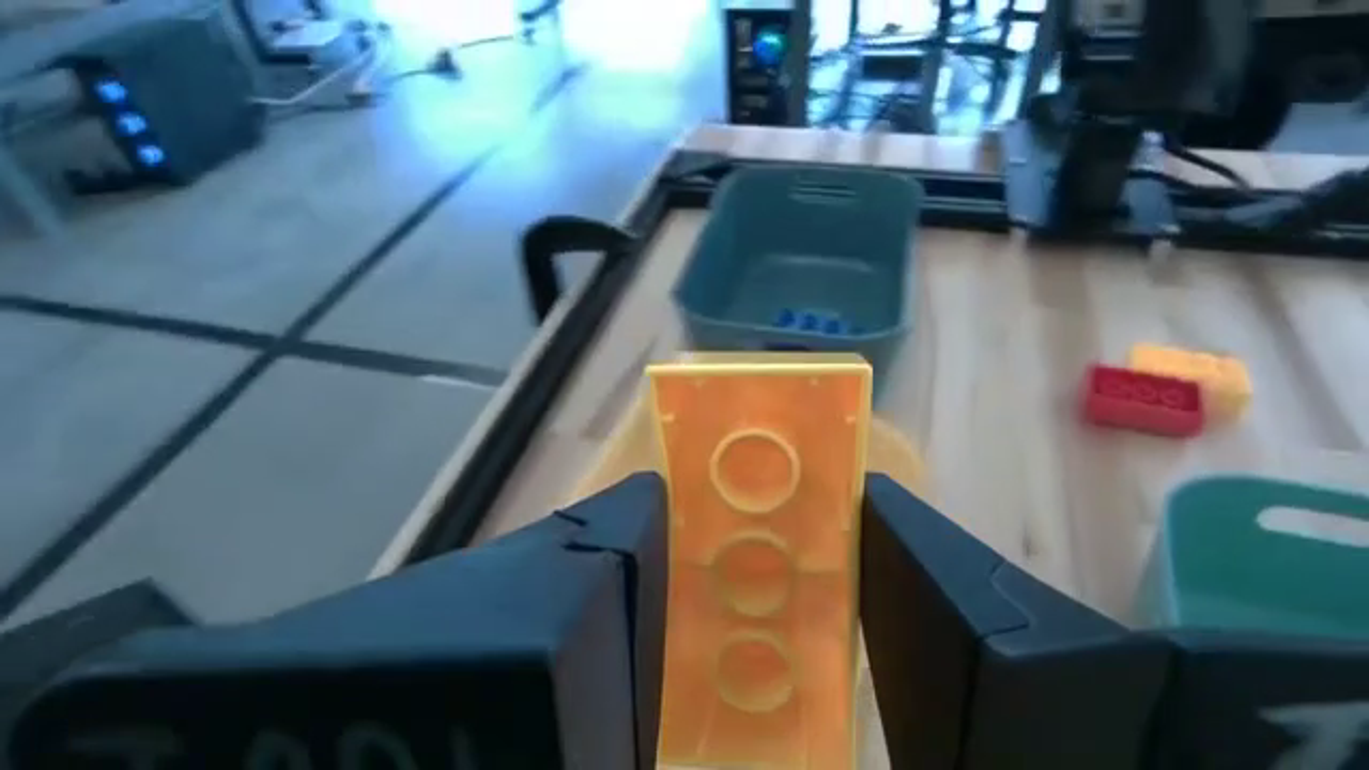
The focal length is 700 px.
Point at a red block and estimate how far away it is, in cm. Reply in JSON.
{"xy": [1143, 403], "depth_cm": 40.5}
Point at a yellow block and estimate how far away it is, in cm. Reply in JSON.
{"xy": [1213, 371], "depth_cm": 41.2}
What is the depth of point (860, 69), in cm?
236.9
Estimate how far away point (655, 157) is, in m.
2.270
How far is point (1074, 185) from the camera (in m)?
0.547
